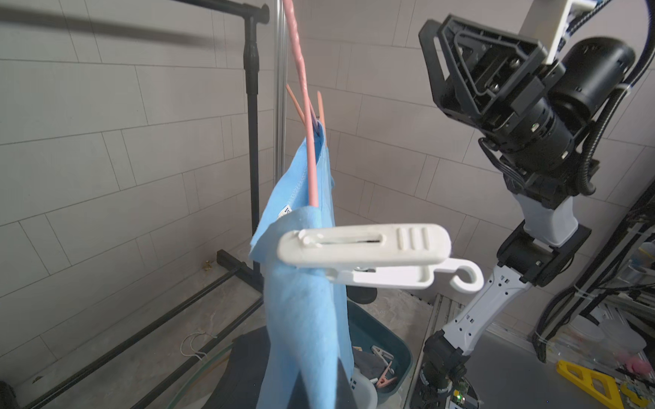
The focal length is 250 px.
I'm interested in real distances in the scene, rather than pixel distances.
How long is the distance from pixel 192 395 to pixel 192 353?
0.315 ft

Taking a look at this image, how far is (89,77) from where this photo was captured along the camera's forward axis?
48.8cm

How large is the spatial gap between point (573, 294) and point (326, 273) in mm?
874

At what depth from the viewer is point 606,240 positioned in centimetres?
62.3

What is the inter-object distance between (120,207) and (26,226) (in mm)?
154

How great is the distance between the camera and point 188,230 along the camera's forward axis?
2.545ft

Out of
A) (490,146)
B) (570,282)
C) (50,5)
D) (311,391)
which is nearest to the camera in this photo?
(311,391)

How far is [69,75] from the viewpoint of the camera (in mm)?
465

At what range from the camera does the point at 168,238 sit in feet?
2.38

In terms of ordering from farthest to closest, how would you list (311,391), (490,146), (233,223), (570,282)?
(233,223), (570,282), (490,146), (311,391)

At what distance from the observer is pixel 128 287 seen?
2.185 ft

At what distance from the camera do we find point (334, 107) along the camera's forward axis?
0.86m

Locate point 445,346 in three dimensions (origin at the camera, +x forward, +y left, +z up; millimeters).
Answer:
(558, -267, -302)

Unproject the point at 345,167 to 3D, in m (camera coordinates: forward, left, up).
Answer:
(0.911, -0.062, 0.122)

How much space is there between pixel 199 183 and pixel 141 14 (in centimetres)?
38.6

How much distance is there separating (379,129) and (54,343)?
99.2 cm

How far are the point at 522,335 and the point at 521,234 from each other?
493 mm

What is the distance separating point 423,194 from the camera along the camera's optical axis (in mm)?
807

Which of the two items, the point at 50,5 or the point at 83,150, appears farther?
the point at 83,150

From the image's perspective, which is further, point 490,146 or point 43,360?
point 43,360

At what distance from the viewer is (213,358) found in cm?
57.8

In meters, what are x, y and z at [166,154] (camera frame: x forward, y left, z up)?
(0.653, 0.421, 0.121)
